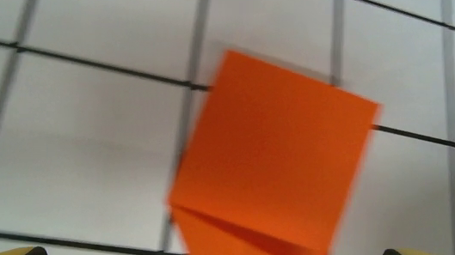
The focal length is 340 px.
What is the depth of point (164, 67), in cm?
20.7
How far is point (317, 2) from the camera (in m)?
0.25
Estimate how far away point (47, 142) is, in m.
0.18
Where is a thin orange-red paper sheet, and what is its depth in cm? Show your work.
Pixel: (260, 190)
Opposite edges: (176, 178), (333, 232)
Size in pixels = √((333 - 176)² + (232 - 178)²) = 166 px
Actual size ≈ 9.3 cm
Depth = focal length · actual size / size in pixels = 340 · 9.3 / 166 = 19.0 cm
